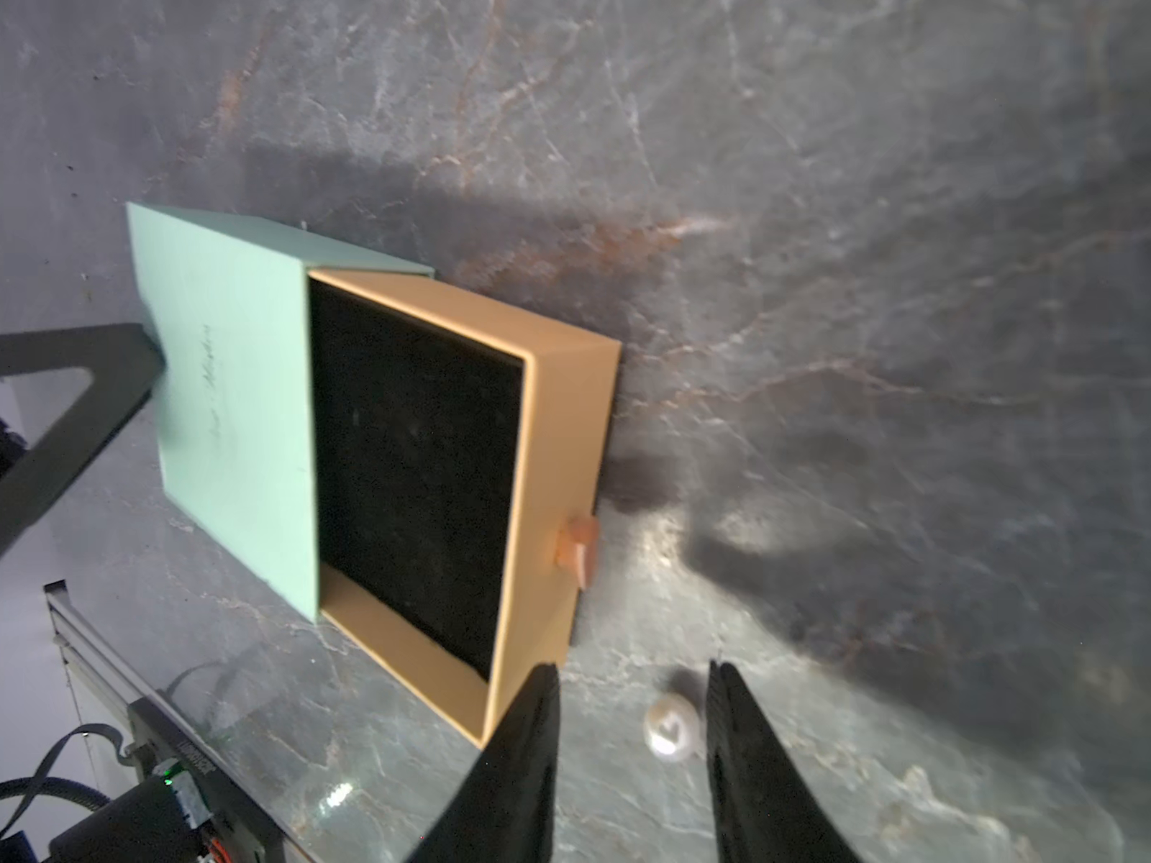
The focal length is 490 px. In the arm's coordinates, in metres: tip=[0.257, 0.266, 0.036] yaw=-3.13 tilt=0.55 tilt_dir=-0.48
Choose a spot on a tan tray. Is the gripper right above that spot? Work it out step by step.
Tan tray: at (562, 418)
Going straight down, the gripper lands at: (681, 624)
Gap right in the picture ≈ -0.017 m
Gap up in the picture ≈ 0.049 m
Picture right, in the arm's axes = (cos(yaw), sin(yaw)) = (cos(-3.13), sin(-3.13)) = (-1.000, -0.012)
Picture up, in the arm's axes = (-sin(yaw), cos(yaw)) = (0.012, -1.000)
Move = gap right × picture right + gap up × picture up = -0.017 × (-1.000, -0.012) + 0.049 × (0.012, -1.000) = (0.018, -0.049) m
Target = tip + move = (0.257, 0.266) + (0.018, -0.049) = (0.275, 0.217) m
Distance to move = √(0.018² + (-0.049)²) = 0.052 m
Lined up (within 0.02 m)? 0.052 ≥ 0.02, so no
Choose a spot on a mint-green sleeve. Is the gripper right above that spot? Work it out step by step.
Mint-green sleeve: at (234, 390)
Going straight down, the gripper lands at: (681, 624)
Gap right in the picture ≈ -0.111 m
Gap up in the picture ≈ 0.049 m
Picture right, in the arm's axes = (cos(yaw), sin(yaw)) = (cos(-3.13), sin(-3.13)) = (-1.000, -0.012)
Picture up, in the arm's axes = (-sin(yaw), cos(yaw)) = (0.012, -1.000)
Move = gap right × picture right + gap up × picture up = -0.111 × (-1.000, -0.012) + 0.049 × (0.012, -1.000) = (0.112, -0.048) m
Target = tip + move = (0.257, 0.266) + (0.112, -0.048) = (0.369, 0.218) m
Distance to move = √(0.112² + (-0.048)²) = 0.122 m
Lined up (within 0.02 m)? 0.122 ≥ 0.02, so no
